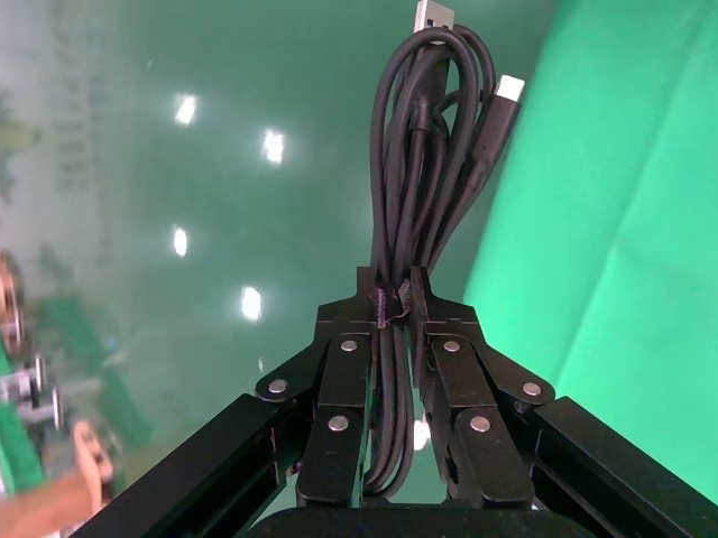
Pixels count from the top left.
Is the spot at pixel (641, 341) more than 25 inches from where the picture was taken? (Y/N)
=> N
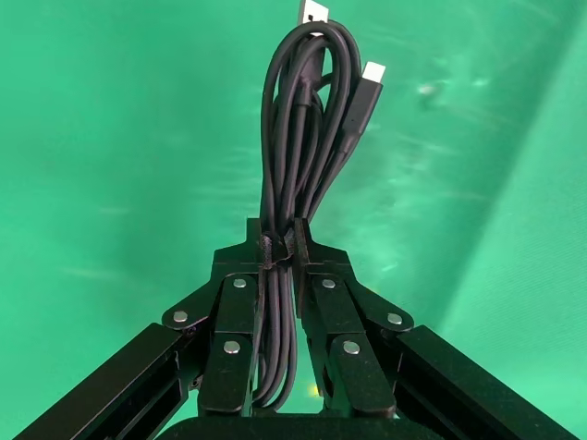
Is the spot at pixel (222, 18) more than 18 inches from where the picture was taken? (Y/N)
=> N
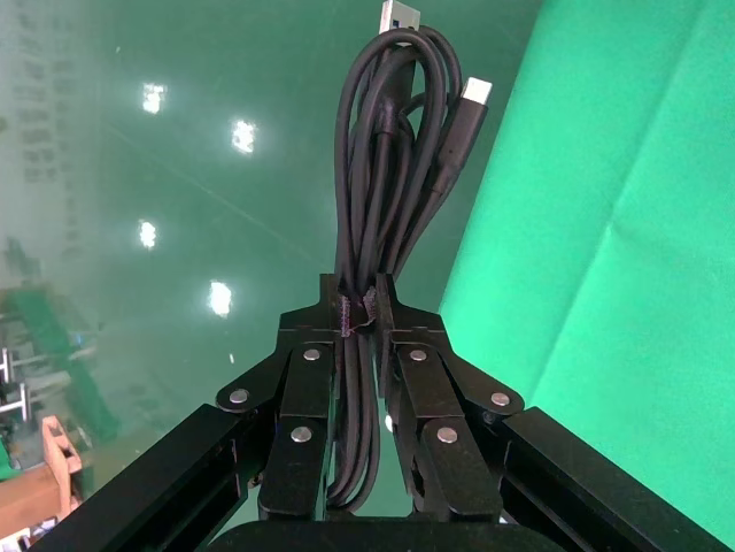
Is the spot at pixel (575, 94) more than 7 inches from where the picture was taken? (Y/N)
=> Y
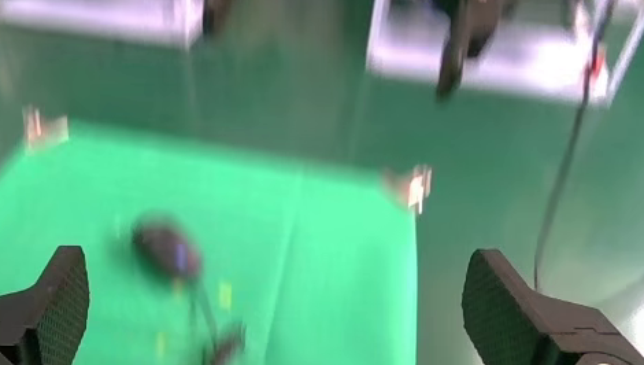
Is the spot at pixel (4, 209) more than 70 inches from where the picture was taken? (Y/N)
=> N
